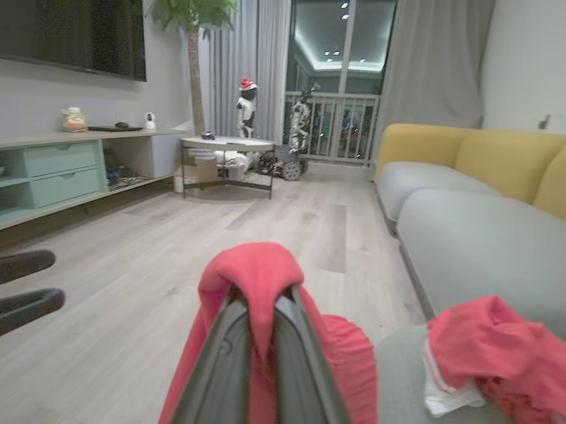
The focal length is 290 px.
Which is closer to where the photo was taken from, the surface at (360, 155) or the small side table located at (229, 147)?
Looks like the small side table located at (229, 147).
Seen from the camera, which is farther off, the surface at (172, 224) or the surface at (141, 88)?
The surface at (141, 88) is the more distant one.
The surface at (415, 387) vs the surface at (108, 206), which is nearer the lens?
It looks like the surface at (415, 387) is nearer.
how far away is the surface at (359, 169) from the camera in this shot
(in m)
3.89 meters.
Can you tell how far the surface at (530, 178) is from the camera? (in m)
1.61 meters.
